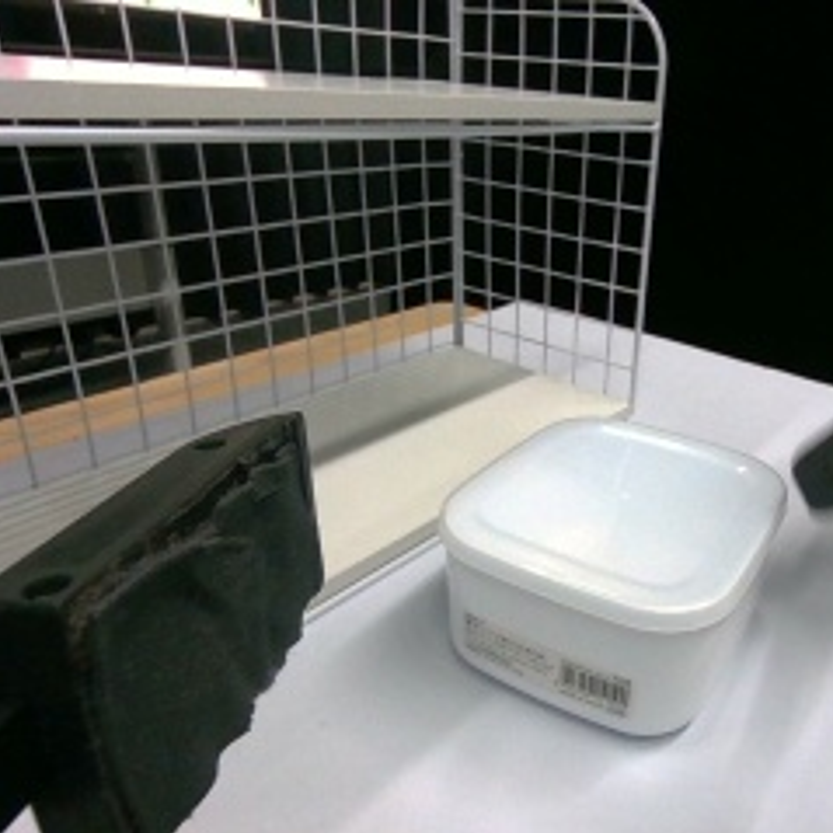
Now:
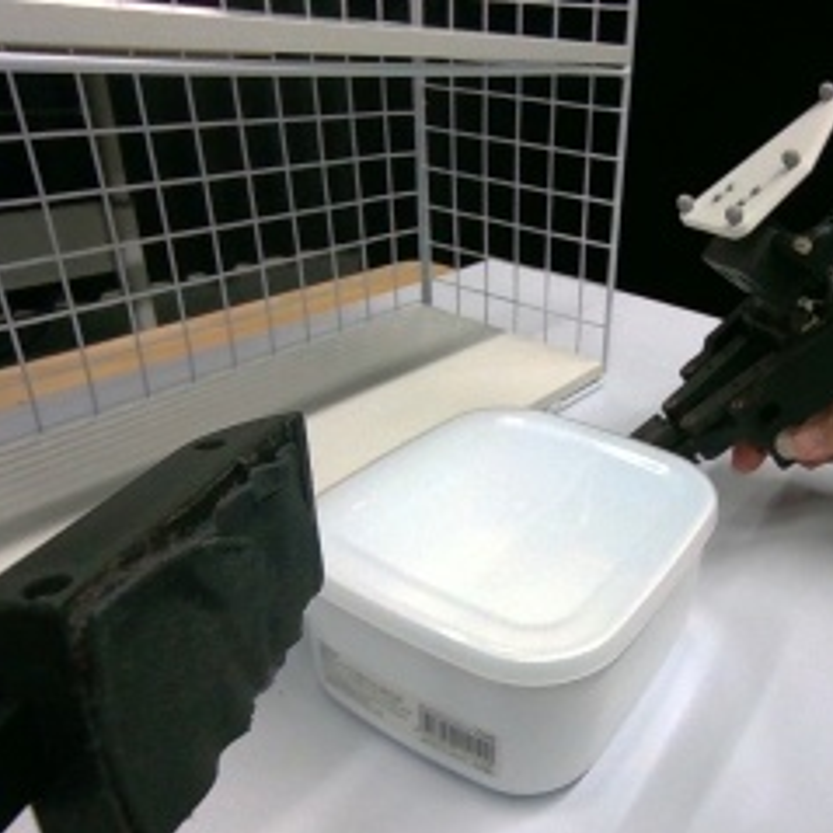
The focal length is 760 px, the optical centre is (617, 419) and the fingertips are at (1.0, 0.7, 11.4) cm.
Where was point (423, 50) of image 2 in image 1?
[461, 113]
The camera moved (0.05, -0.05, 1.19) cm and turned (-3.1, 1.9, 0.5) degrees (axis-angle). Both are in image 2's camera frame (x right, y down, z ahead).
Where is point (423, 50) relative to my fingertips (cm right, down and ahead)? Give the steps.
Same point in image 1: (461, 113)
Lens distortion: small, but there's too little parallax to triangulate reliably
Estimated depth ≈ 28.9 cm
Right of the camera = (x − centre x) × depth ÷ focal length = (423 − 617) × 28.9 ÷ 760 = -7.4 cm
Down from the camera = (y − centre y) × depth ÷ focal length = (50 − 419) × 28.9 ÷ 760 = -14.0 cm
Offset = (right, down, depth) − fingertips = (-7.4, -14.0, 28.9) − (1.0, 0.7, 11.4) = (-8.4, -14.7, 17.5) cm
Between the fingers? no
